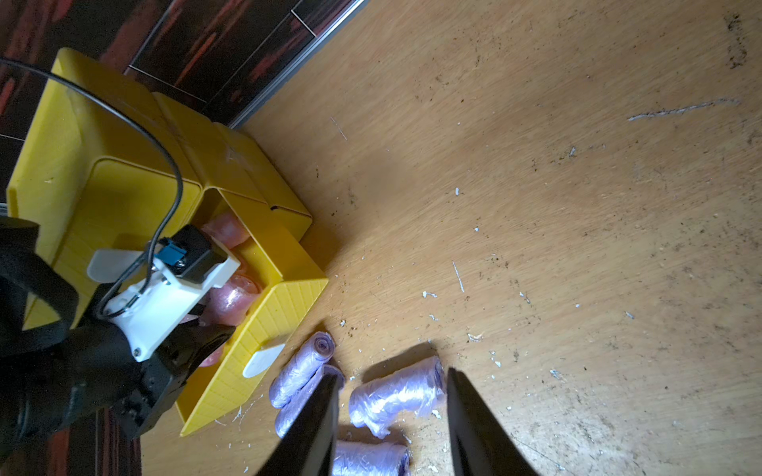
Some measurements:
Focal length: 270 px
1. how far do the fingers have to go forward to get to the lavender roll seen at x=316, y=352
Approx. 6.4 inches
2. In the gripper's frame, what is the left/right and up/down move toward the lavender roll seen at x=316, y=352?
3.4 inches to the left / 6.7 inches down
